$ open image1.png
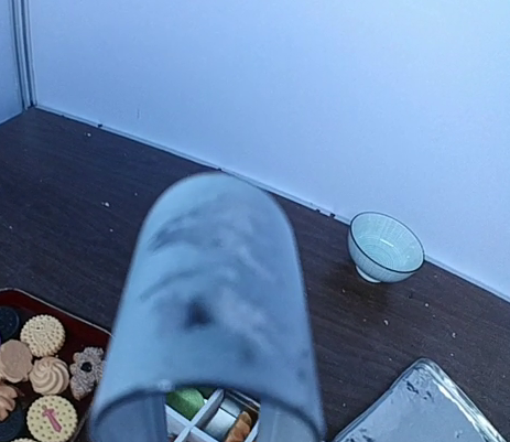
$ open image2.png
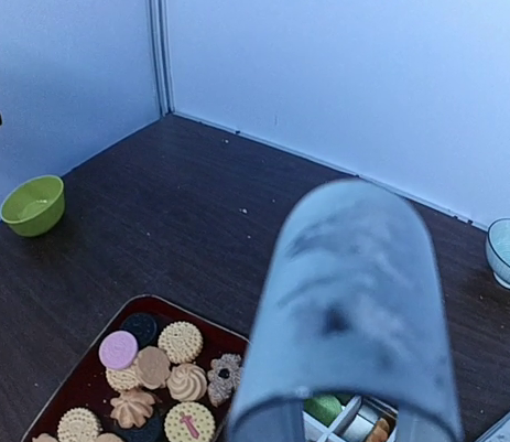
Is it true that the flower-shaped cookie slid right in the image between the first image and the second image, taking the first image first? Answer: yes
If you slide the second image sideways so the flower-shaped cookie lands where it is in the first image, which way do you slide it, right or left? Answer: left
